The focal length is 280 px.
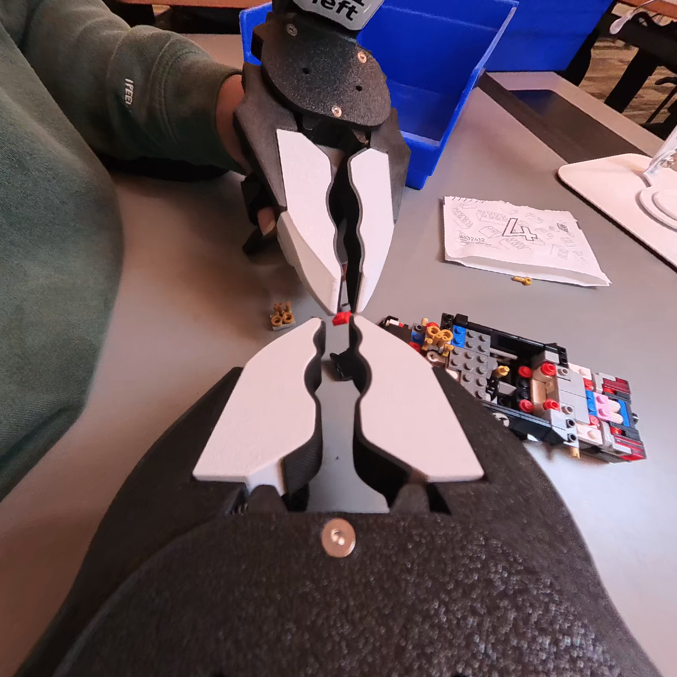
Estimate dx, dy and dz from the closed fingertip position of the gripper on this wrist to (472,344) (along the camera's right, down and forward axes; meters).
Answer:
(0.084, 0.012, 0.033)

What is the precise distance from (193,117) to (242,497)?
10.78 inches

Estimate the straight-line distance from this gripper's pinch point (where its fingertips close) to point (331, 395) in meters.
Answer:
0.057

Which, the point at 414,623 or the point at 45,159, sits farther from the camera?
the point at 45,159

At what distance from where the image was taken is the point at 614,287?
250 mm

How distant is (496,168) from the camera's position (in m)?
0.341

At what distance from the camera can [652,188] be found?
0.326 meters

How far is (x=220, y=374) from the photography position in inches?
7.16

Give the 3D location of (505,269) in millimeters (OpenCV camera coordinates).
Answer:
(145, -60, 247)

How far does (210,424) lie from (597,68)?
4.631 meters

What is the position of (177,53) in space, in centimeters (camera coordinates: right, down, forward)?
(-11.9, -21.0, 21.0)

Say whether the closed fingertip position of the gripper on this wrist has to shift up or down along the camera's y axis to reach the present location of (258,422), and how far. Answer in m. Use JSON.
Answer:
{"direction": "down", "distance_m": 0.031}

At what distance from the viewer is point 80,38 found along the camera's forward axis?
0.723 feet

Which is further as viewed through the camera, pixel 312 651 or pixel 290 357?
pixel 290 357

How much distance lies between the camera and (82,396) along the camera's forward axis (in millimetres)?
167

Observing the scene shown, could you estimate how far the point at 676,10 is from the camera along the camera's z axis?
1.074 metres

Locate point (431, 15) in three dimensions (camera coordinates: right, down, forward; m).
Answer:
(0.125, -0.436, 0.384)

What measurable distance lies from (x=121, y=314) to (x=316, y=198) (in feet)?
0.532

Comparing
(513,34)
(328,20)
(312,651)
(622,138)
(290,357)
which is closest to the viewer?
(312,651)

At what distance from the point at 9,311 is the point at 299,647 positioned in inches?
7.72

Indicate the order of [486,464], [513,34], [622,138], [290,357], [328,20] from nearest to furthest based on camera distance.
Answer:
[486,464]
[290,357]
[328,20]
[622,138]
[513,34]

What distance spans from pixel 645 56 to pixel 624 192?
7.143 ft

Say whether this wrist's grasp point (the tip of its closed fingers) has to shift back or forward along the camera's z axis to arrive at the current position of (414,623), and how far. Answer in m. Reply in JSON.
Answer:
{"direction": "back", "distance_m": 0.104}

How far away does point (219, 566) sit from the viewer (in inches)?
1.81

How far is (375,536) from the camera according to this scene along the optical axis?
0.163ft

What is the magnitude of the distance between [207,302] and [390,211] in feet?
0.471

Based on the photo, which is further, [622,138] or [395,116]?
[622,138]
